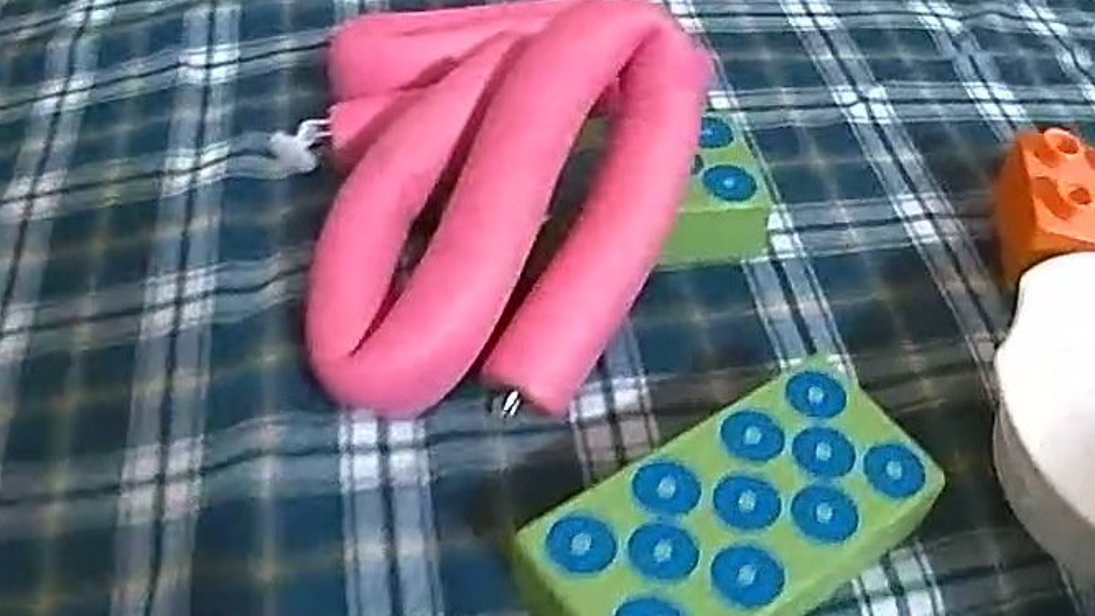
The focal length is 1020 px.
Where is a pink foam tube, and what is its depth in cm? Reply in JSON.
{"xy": [521, 96], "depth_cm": 15.7}
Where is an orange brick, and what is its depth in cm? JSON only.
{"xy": [1061, 200], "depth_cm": 17.1}
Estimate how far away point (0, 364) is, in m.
0.174
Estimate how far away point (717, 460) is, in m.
0.145
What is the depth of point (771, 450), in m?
0.146
